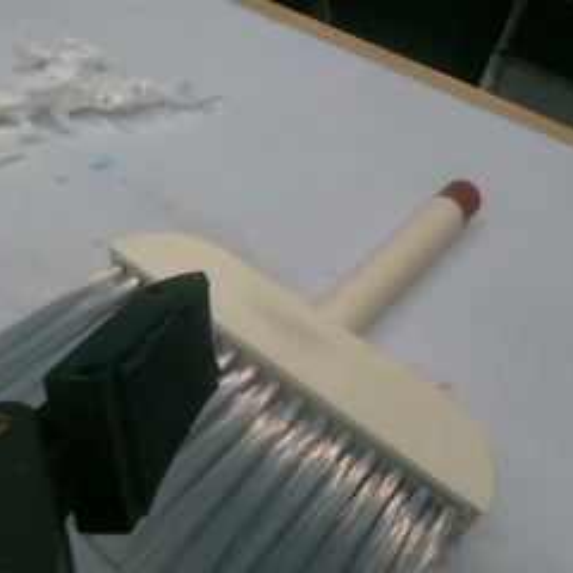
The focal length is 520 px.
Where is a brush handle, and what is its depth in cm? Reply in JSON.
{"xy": [395, 263], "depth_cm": 24.2}
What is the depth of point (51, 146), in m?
0.262
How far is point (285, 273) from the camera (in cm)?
23.8
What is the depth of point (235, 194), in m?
0.271
